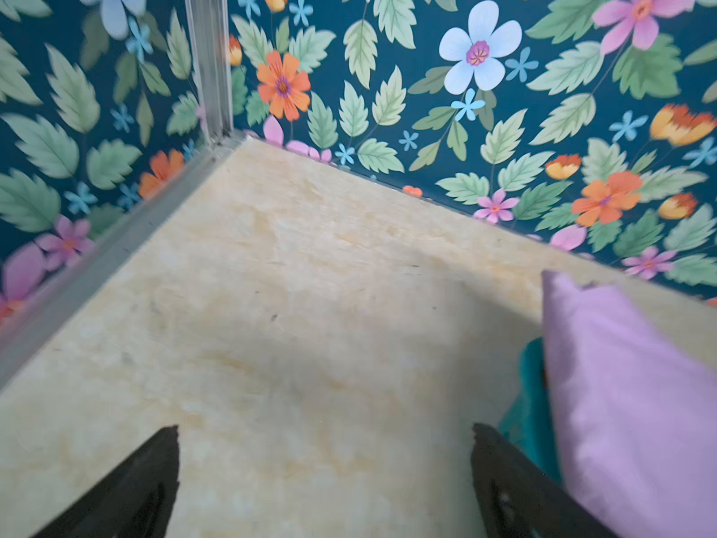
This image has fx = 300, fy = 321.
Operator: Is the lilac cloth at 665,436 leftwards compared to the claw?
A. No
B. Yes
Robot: A
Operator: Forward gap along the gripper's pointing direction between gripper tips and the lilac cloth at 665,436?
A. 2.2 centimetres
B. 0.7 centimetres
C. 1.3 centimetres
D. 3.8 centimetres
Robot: D
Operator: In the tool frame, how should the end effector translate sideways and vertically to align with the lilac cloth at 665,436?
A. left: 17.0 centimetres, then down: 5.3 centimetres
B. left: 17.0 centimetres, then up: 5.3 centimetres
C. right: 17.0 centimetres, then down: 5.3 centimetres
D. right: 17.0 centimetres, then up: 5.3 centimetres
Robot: C
